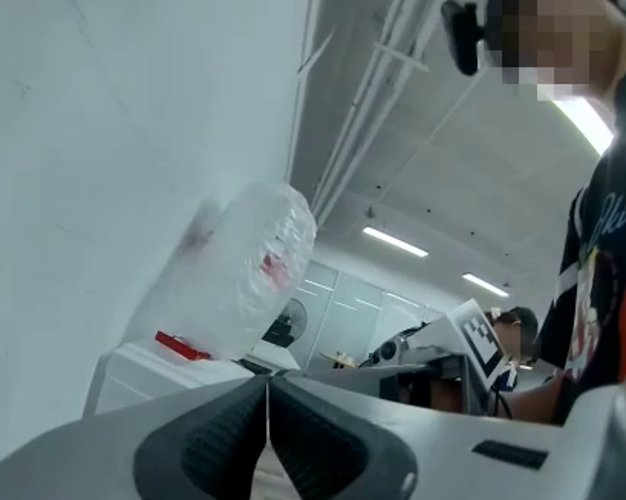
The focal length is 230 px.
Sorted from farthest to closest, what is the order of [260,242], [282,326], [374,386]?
[282,326], [260,242], [374,386]

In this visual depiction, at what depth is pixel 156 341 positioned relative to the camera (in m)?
0.366

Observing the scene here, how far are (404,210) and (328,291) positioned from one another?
1.982 meters

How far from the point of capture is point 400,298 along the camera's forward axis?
182.77 inches

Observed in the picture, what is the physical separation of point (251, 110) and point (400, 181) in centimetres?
327.9

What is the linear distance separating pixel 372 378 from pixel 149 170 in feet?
1.285

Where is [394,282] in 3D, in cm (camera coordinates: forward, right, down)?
(478.2, 168.0, 64.1)

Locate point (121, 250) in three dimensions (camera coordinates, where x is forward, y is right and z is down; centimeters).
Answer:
(28.6, -29.7, -0.5)

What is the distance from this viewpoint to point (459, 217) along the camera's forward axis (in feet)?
12.280

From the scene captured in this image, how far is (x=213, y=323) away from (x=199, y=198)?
1.020ft

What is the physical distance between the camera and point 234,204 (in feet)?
1.876

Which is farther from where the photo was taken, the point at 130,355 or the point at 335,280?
the point at 335,280

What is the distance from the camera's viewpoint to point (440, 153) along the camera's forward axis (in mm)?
2872

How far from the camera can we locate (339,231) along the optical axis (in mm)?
4926

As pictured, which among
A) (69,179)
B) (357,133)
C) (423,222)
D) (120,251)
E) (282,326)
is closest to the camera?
(69,179)

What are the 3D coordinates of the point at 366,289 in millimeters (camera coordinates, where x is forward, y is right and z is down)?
(4552, 1057, 765)

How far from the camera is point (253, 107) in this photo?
64.7 cm

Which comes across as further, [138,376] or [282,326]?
[282,326]

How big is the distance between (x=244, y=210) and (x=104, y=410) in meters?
0.529

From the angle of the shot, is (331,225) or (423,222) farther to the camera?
(331,225)

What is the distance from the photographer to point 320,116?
2.426 meters

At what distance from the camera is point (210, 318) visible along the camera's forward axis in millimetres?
416

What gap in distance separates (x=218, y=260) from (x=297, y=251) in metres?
0.197
